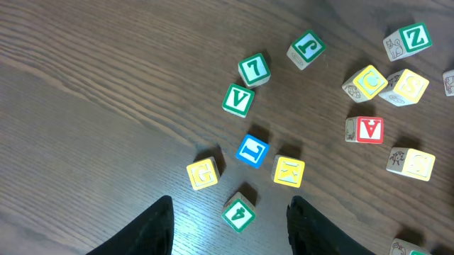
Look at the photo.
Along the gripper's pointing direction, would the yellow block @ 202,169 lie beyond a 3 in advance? Yep
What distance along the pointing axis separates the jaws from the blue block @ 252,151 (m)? Around 0.153 m to go.
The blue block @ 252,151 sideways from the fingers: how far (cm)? Probably 2.8 cm to the right.
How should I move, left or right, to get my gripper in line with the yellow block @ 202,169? Hmm, left.
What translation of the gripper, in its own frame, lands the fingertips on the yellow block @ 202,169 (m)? It's 0.030 m to the left, 0.088 m down and 0.146 m forward in the gripper's frame.
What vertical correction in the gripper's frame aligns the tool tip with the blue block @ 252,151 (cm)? The up/down move of the end effector in its own frame that lines it up with the blue block @ 252,151 is 6.7 cm down.
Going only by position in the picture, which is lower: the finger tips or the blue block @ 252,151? In the picture, the finger tips appear lower than the blue block @ 252,151.
